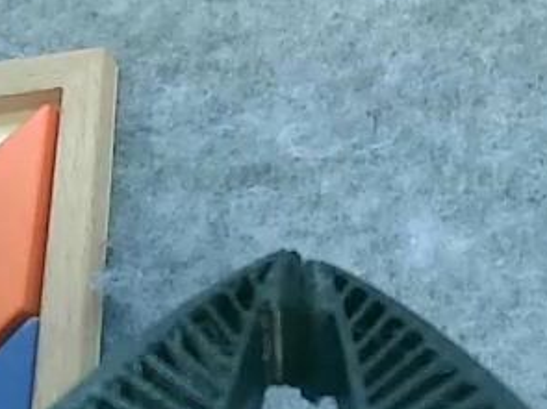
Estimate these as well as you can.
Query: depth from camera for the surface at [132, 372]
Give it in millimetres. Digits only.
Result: 103
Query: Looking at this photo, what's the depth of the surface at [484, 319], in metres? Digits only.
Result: 0.165
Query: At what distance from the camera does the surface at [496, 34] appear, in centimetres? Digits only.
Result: 18.8
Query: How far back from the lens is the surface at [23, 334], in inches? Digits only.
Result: 7.0
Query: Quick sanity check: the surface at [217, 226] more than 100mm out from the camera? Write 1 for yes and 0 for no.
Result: 1
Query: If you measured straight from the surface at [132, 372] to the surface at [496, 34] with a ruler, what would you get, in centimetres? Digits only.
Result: 12.4
